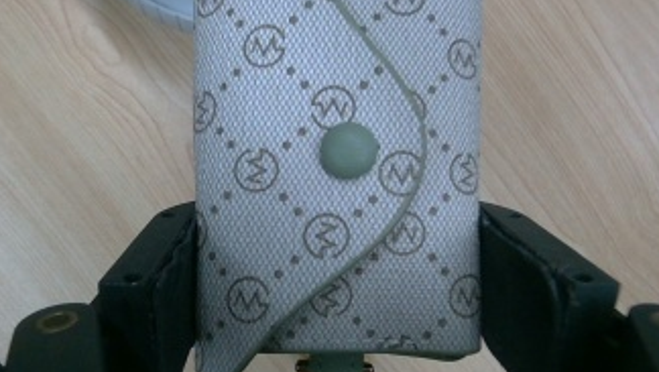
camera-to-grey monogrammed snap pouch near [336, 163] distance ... 0.078 metres
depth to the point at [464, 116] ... 0.086 metres
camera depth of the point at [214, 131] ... 0.080 metres
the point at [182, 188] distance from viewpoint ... 0.214 metres
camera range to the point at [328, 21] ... 0.080 metres
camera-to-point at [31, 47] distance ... 0.209 metres
